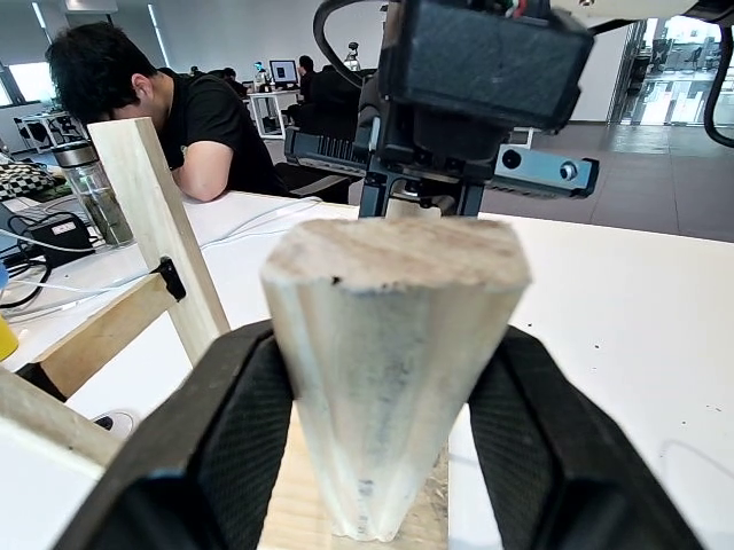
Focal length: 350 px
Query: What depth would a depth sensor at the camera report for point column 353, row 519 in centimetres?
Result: 13.2
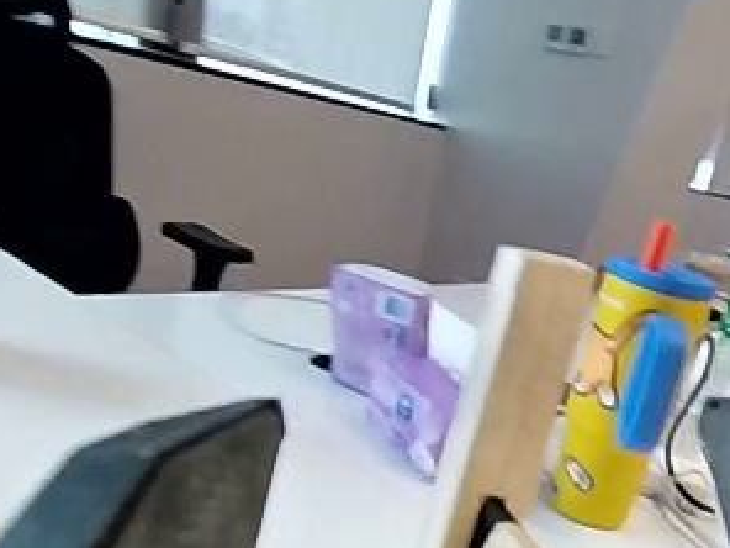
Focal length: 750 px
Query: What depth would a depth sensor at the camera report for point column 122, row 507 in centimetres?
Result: 6.8
